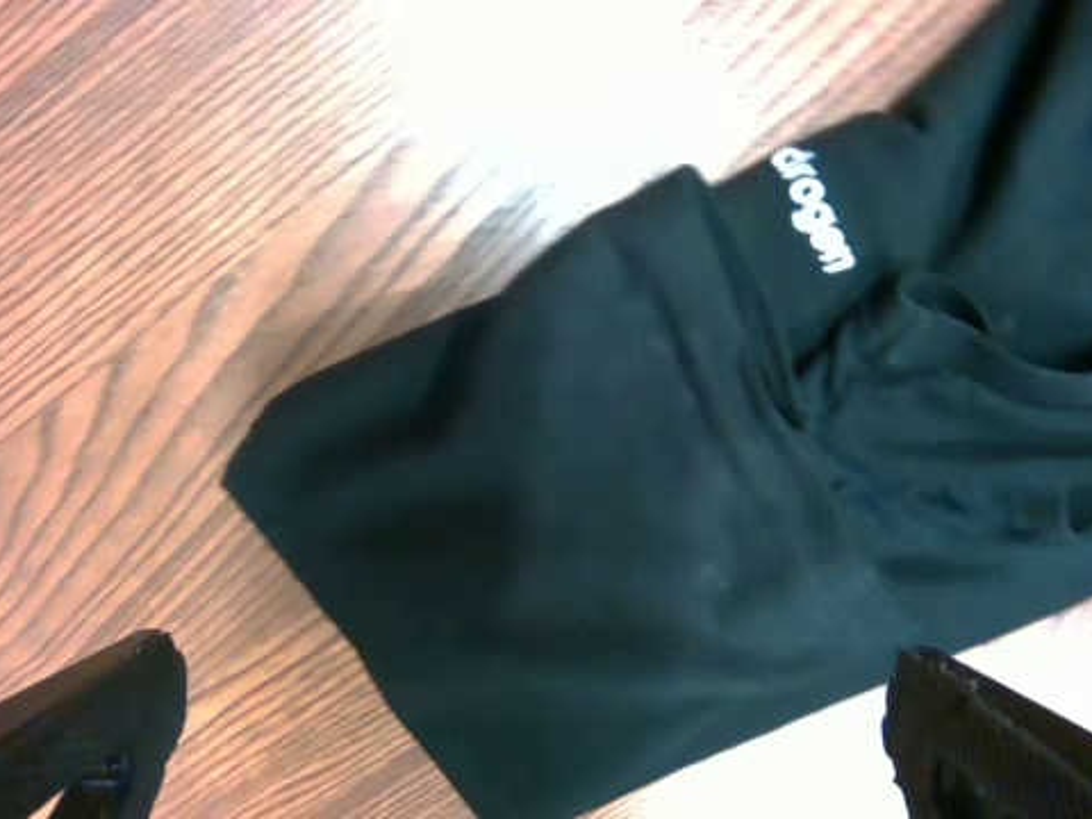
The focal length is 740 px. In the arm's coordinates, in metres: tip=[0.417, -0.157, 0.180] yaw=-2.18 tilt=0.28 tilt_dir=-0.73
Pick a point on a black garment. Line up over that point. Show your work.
Black garment: pixel (722, 469)
Going straight down, the gripper lands at: (520, 423)
Gap right in the image ≈ 0.071 m
Gap up in the image ≈ -0.016 m
Image right, in the arm's axes = (cos(yaw), sin(yaw)) = (cos(-2.18), sin(-2.18)) = (-0.572, -0.820)
Image up, in the arm's axes = (-sin(yaw), cos(yaw)) = (0.820, -0.572)
Move = gap right × image right + gap up × image up = 0.071 × (-0.572, -0.820) + (-0.016) × (0.820, -0.572) = (-0.054, -0.049) m
Target = tip + move = (0.417, -0.157) + (-0.054, -0.049) = (0.363, -0.206) m
Length of the move = √((-0.054)² + (-0.049)²) = 0.073 m
Lined up already (within 0.02 m)? 0.073 ≥ 0.02, so no
